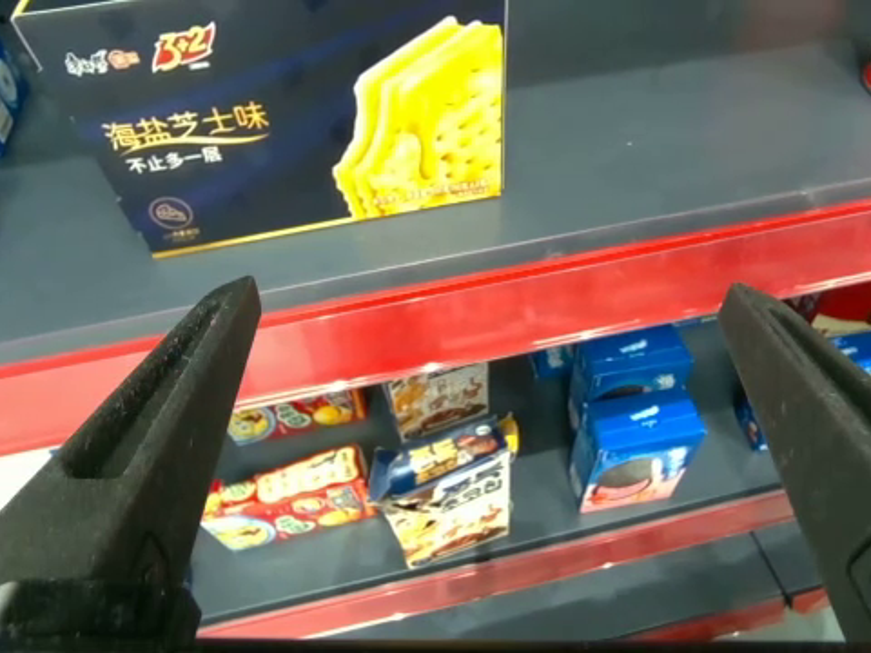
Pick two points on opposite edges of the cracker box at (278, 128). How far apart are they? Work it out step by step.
Physical span ≈ 15.7 cm
Edges: (77, 128), (503, 128)
Span in the image = 503 − 77 = 426 px
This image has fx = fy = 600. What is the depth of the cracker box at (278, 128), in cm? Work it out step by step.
Depth = focal length × physical span ÷ span in the image = 600 × 15.7 ÷ 426 = 22.1 cm
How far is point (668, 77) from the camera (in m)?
0.328
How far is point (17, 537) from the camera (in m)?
0.070
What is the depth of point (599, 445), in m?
0.503
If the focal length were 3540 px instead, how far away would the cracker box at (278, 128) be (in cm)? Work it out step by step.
Depth = focal length × physical span ÷ span in the image = 3540 × 15.7 ÷ 426 = 130.5 cm
